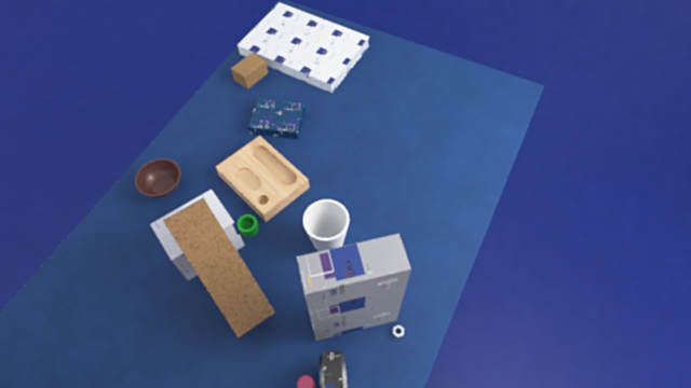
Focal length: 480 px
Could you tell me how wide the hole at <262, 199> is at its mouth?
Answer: 2.0 centimetres
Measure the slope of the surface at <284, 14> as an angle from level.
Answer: 0°
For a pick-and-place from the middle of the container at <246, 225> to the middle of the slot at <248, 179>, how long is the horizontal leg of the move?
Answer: 8.8 centimetres
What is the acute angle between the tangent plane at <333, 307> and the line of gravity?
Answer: 0°
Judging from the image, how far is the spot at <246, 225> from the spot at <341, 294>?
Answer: 31.3 centimetres
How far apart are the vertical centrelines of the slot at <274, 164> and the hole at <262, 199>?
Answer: 7.6 centimetres
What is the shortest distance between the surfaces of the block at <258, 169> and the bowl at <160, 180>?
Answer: 6.2 centimetres
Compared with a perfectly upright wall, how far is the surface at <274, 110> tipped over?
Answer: 90°
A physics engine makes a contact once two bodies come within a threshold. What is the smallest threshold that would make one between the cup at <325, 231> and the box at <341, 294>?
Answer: 7.6 centimetres
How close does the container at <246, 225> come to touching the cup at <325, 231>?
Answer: 9.5 centimetres
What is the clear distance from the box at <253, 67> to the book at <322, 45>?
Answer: 1.1 centimetres
